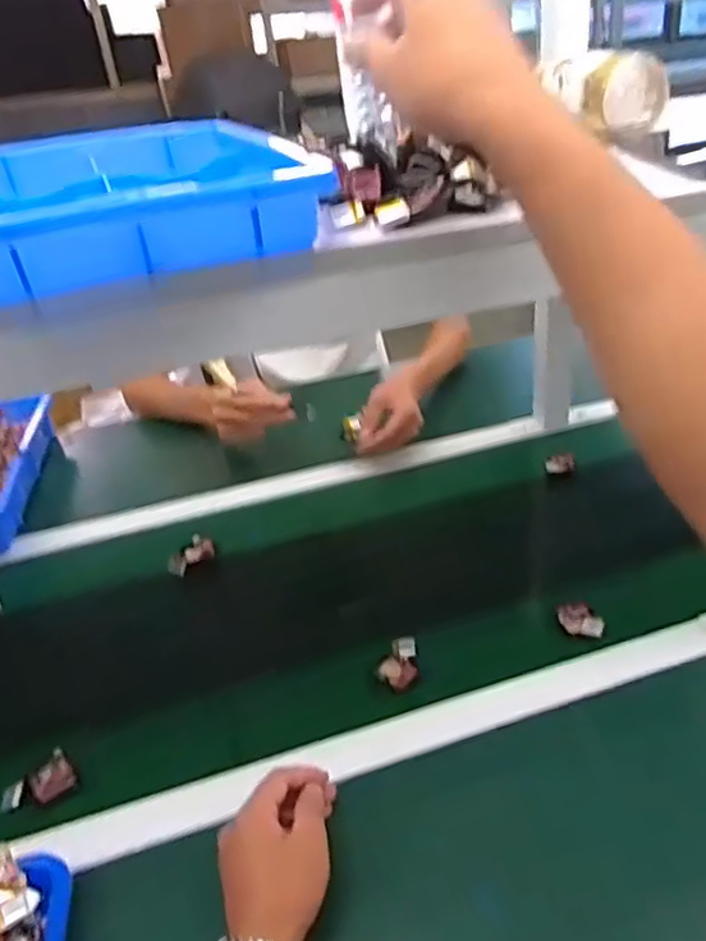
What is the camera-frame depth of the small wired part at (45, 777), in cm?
61.3
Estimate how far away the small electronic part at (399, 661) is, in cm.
69.5
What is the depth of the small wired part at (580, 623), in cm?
72.6
